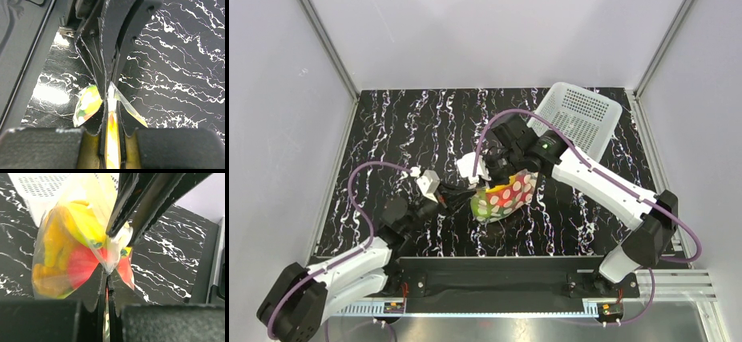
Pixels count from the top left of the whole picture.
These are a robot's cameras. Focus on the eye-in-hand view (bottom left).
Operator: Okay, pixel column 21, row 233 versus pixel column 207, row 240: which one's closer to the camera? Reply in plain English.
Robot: pixel column 21, row 233
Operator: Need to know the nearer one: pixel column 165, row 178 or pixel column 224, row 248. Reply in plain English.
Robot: Looks like pixel column 165, row 178.
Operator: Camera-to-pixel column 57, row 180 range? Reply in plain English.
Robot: Somewhere near 24.2 inches.
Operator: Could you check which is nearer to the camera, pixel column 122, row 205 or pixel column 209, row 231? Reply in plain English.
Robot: Pixel column 122, row 205 is in front.
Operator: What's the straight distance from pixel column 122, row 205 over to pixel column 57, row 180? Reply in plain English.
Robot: Best guess: 22.6 inches.
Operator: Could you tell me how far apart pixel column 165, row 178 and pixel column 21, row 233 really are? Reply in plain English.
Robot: The distance is about 15.4 inches.
